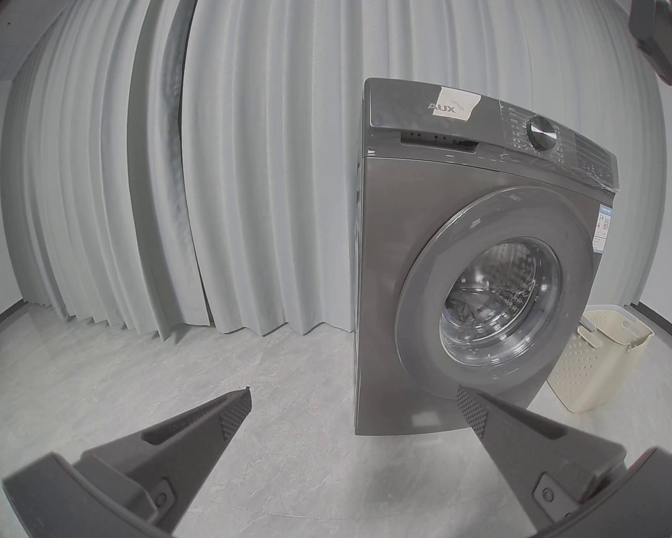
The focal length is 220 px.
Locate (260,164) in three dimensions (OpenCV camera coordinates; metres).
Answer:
(-0.303, -0.420, 0.816)

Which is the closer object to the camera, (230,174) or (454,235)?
(454,235)

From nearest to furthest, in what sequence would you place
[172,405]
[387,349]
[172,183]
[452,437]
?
[387,349] → [452,437] → [172,405] → [172,183]

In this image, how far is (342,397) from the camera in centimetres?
70.0

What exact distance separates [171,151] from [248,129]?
0.350 metres

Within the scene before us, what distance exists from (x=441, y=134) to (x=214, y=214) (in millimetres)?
894

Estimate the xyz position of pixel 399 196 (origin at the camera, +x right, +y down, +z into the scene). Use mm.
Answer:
(93, -108, 310)

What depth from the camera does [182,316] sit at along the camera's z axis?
3.344 ft

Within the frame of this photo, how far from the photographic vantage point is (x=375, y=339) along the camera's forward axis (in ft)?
1.322

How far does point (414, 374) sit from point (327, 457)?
38.2 centimetres

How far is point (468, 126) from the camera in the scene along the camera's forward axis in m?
0.254

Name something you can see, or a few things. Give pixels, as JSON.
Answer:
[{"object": "basket", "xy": [598, 355]}, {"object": "machine", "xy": [493, 295]}]

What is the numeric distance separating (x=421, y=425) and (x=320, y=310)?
68.5 cm

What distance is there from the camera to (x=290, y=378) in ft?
2.589

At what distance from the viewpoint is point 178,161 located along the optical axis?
761 millimetres

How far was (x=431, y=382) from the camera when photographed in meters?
0.404

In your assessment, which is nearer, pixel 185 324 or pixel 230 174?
pixel 230 174

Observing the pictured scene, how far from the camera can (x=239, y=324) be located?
1056mm
